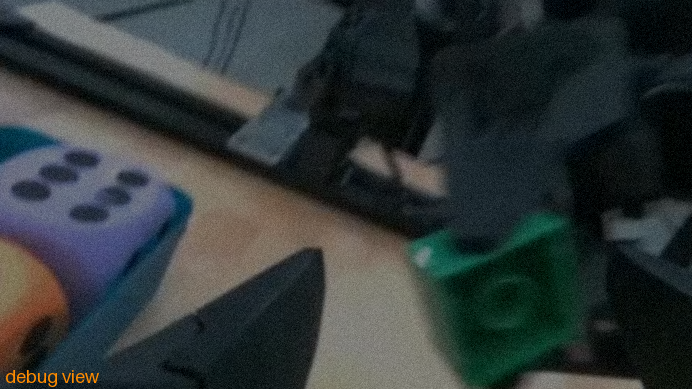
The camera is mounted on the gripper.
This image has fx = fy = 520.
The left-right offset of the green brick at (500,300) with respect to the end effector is 10 millimetres to the right.
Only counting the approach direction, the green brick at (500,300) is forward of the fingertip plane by 6 millimetres.
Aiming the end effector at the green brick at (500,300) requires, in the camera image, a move down.
